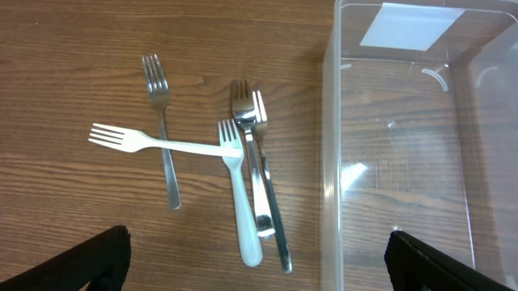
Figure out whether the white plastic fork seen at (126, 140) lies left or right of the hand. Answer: Left.
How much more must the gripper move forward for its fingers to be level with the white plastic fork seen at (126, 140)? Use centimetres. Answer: 20.6 centimetres.
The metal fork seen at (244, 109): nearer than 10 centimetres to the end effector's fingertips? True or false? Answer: False.
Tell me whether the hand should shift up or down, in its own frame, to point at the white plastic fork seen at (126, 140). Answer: Down.
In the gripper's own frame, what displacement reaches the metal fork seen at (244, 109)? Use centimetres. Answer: Left 1.8 centimetres, down 2.4 centimetres, forward 22.5 centimetres.
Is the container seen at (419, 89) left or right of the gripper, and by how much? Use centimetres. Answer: Right 19.9 centimetres.
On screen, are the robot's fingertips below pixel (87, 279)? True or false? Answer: False.
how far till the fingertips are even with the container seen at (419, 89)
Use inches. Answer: 10.0 inches.
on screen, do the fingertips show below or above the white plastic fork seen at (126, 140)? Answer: Below.
